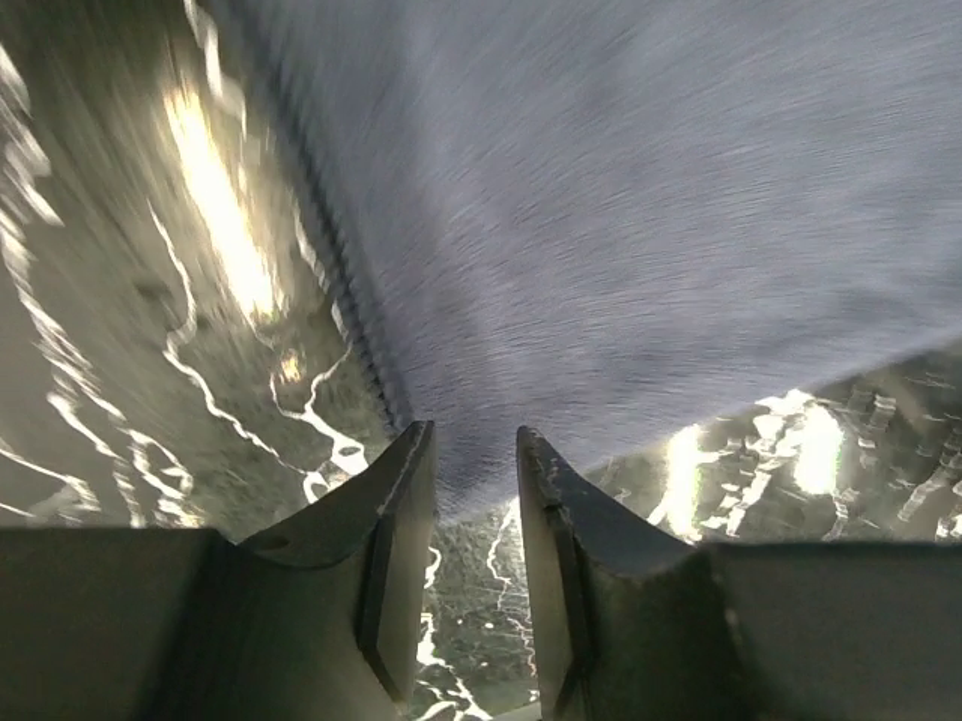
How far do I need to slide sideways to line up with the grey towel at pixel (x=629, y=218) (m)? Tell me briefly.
Should be 0.044 m right.
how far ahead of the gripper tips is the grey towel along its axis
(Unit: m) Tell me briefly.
Looks like 0.061 m.
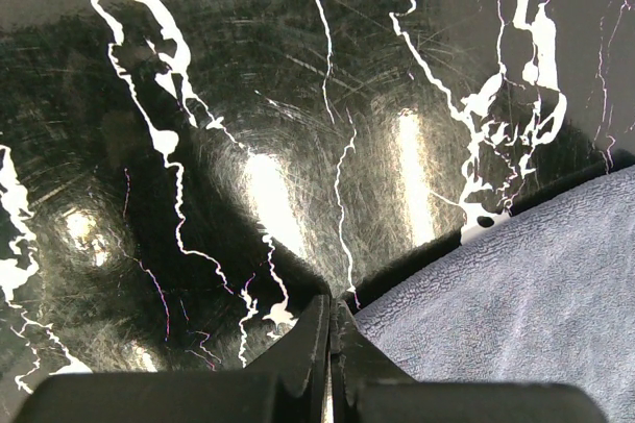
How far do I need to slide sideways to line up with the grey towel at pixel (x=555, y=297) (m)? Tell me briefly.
Should be 0.104 m right.
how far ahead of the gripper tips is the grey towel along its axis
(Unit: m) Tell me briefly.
Looks like 0.025 m.
